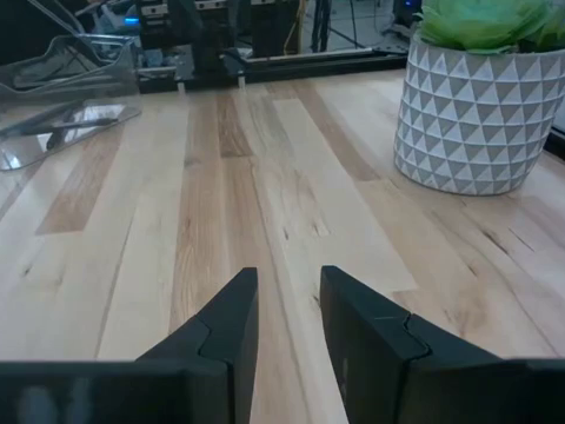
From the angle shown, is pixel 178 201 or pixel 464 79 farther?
pixel 178 201

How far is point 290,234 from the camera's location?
13.01 inches

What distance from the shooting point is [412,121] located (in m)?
0.371

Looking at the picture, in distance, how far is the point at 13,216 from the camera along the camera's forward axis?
0.360 m

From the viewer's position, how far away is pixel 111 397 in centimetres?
3.4

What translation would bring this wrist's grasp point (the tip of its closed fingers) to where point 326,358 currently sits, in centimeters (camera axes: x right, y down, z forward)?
(2.4, 6.9, 12.3)

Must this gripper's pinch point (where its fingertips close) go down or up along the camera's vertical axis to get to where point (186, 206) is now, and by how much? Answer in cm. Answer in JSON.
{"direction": "up", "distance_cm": 2.4}

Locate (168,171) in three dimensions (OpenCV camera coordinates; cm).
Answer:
(-13.1, -4.7, 43.0)

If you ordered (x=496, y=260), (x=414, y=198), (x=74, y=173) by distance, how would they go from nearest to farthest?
(x=496, y=260)
(x=414, y=198)
(x=74, y=173)

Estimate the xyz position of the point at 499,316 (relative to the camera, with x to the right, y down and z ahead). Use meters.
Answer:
(0.141, 0.068, 0.258)

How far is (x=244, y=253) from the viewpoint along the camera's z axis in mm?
312

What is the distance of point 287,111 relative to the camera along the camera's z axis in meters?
0.574

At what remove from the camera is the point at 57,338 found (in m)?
0.242

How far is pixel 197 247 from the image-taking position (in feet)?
1.044

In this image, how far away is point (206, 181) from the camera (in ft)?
1.338

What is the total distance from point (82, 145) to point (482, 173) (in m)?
0.472

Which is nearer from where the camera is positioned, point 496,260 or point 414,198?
point 496,260

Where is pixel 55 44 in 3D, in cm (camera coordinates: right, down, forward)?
(-37.1, -27.5, 59.6)

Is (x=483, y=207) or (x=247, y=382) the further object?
(x=483, y=207)

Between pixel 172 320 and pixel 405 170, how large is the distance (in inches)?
10.81

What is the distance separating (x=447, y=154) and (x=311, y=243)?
0.151 m

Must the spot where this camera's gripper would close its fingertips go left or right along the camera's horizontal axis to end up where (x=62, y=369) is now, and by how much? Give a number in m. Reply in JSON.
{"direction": "left", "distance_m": 0.022}

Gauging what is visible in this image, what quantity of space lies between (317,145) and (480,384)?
17.42 inches

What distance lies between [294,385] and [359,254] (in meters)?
0.125

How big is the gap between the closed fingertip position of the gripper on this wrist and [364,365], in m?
0.038

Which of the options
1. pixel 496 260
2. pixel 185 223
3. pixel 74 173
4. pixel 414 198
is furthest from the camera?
pixel 74 173

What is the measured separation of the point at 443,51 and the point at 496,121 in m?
0.072
